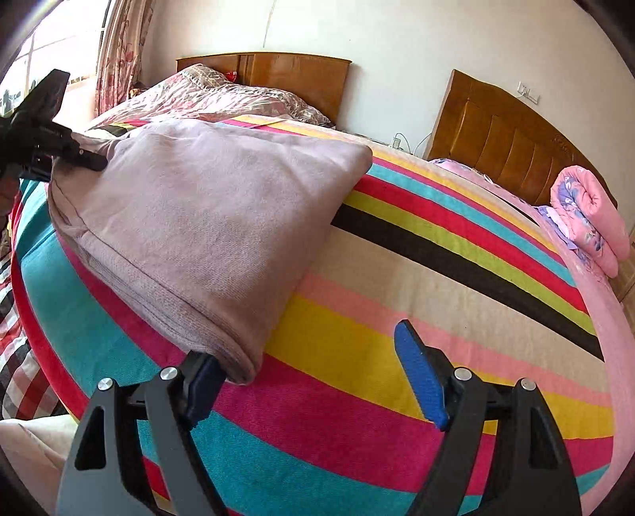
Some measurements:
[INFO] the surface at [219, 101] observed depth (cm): 113.1
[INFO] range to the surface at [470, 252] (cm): 23.5
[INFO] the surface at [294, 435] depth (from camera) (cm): 9.4
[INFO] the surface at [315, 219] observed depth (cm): 15.8
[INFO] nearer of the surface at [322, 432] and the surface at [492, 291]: surface at [322, 432]
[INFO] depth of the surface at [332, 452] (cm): 9.0
